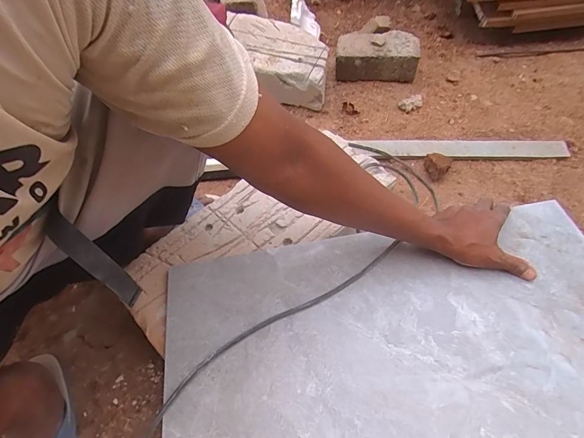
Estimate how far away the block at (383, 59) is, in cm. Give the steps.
Edges: (335, 55), (420, 56)
Actual size ≈ 22.6 cm
Size in the image = √((420 − 335)² + (56 − 55)²) = 85 px
Focal length ≈ 340 px
Depth = focal length × actual size ÷ size in the image = 340 × 22.6 ÷ 85 = 90.4 cm
